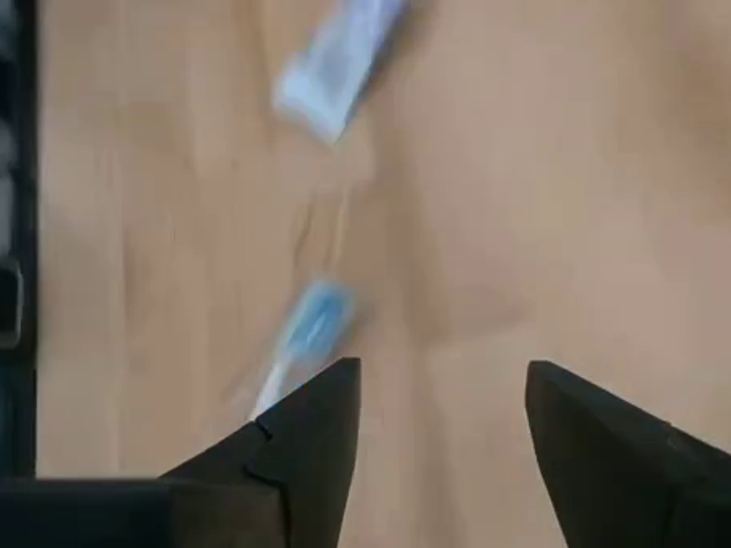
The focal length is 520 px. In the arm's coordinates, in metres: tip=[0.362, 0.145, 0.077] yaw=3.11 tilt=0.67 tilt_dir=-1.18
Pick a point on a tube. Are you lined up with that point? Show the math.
Tube: pixel (338, 70)
Where the gripper would land if lowered vertically: (507, 393)
Gap right in the image ≈ -0.068 m
Gap up in the image ≈ 0.142 m
Image right, in the arm's axes = (cos(yaw), sin(yaw)) = (cos(3.11), sin(3.11)) = (-1.000, 0.032)
Image up, in the arm's axes = (-sin(yaw), cos(yaw)) = (-0.032, -1.000)
Move = gap right · image right + gap up · image up = -0.068 · (-1.000, 0.032) + 0.142 · (-0.032, -1.000) = (0.063, -0.144) m
Goal = tip + move = (0.362, 0.145) + (0.063, -0.144) = (0.425, 0.001) m
Distance to move = √(0.063² + (-0.144)²) = 0.157 m
Lined up (within 0.02 m)? 0.157 ≥ 0.02, so no
